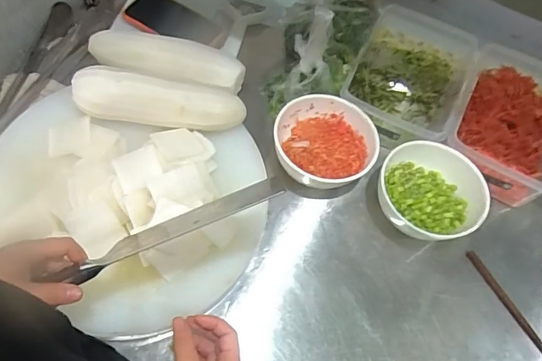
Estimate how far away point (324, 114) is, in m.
0.585
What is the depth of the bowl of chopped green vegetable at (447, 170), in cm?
58.9
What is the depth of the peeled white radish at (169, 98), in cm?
59.8
